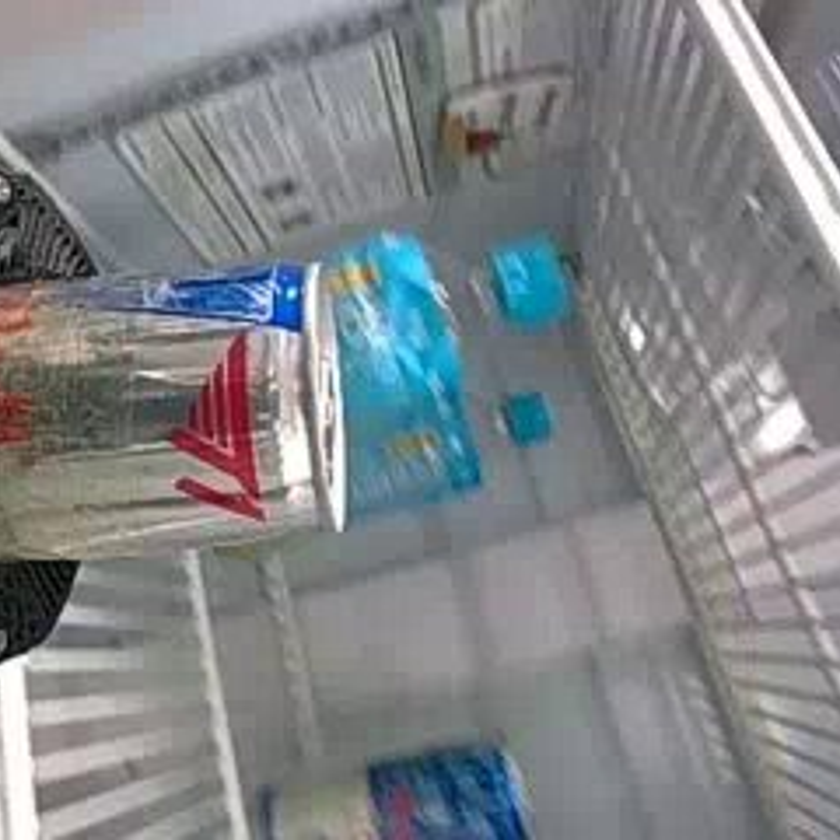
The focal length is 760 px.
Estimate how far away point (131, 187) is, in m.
0.393
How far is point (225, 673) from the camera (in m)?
0.540
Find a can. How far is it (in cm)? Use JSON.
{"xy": [40, 421], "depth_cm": 12.9}
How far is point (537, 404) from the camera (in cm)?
42.9
